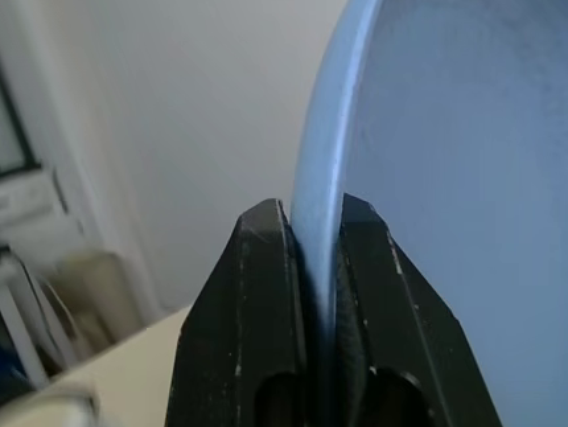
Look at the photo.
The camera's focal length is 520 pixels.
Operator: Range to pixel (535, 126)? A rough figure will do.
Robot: 18 centimeters
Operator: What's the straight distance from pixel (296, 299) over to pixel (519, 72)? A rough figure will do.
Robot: 14 centimeters
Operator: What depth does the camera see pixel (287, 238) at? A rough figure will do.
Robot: 7 centimeters
